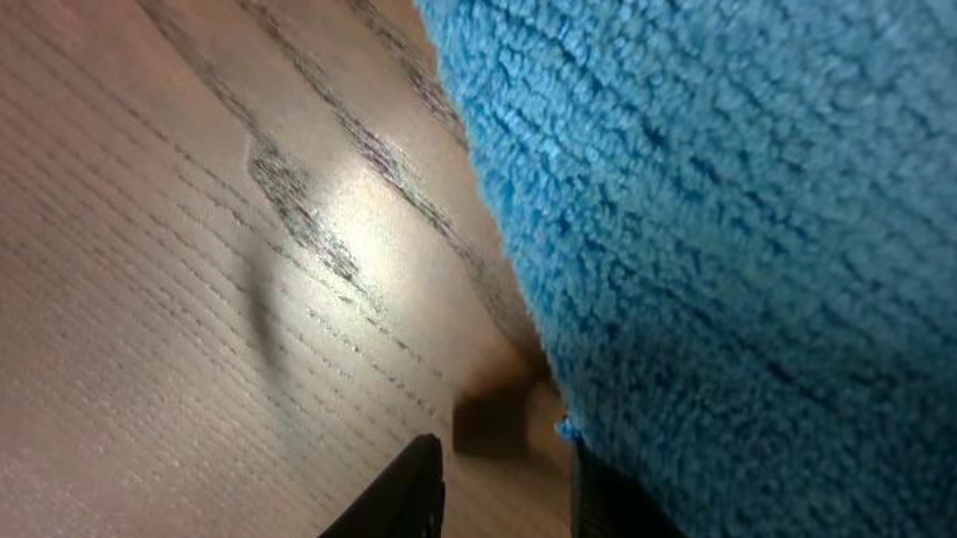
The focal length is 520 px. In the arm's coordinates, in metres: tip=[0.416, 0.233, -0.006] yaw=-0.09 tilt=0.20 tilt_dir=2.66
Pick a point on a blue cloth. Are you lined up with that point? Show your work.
Blue cloth: at (744, 156)
Where the gripper would land: (510, 450)
Error right in the picture: about 0.032 m
Error up in the picture: about 0.058 m
Picture right, in the arm's axes = (cos(yaw), sin(yaw)) = (cos(-0.09), sin(-0.09)) = (0.996, -0.090)
Picture up, in the arm's axes = (-sin(yaw), cos(yaw)) = (0.090, 0.996)
Move = error right * picture right + error up * picture up = 0.032 * (0.996, -0.090) + 0.058 * (0.090, 0.996) = (0.037, 0.055) m
Target = tip + move = (0.416, 0.233) + (0.037, 0.055) = (0.453, 0.288) m
Distance to move = sqrt(0.037^2 + 0.055^2) = 0.066 m
Lined up (within 0.02 m)? 0.066 >= 0.02, so no
